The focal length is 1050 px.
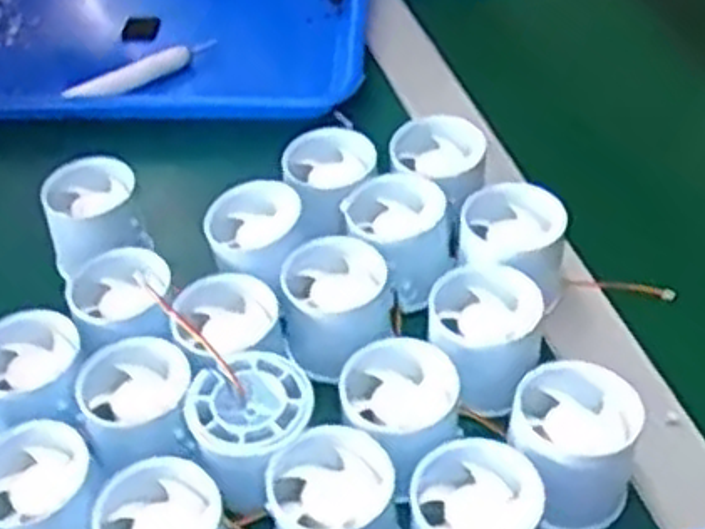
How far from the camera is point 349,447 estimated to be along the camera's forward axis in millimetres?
441

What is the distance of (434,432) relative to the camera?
443 millimetres

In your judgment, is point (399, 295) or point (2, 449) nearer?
point (2, 449)

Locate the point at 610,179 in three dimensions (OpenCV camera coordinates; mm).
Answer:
(172, -57, 716)

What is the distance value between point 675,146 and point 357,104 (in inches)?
9.19

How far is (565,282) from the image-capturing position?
0.56 meters

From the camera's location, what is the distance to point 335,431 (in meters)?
0.45

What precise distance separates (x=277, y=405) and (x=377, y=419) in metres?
0.04

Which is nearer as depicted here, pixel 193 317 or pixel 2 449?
pixel 2 449

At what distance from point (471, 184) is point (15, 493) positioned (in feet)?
0.91

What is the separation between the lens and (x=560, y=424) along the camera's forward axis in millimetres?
452

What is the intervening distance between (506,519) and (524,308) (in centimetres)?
11.6

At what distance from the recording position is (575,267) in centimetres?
56.3

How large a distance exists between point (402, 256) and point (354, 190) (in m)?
0.05

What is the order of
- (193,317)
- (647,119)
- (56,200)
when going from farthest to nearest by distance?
(647,119), (56,200), (193,317)

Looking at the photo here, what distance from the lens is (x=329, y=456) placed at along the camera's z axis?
1.456 feet

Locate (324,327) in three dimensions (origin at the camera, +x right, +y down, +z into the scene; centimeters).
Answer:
(-1.4, 3.0, 50.2)

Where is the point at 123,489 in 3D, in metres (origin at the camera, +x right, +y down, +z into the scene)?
(-0.095, 0.093, 0.430)

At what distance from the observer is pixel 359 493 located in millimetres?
435

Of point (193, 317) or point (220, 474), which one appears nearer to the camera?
point (220, 474)

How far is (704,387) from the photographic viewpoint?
0.74 metres

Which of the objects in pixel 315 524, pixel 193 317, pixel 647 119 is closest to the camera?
pixel 315 524

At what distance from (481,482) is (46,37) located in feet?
1.68
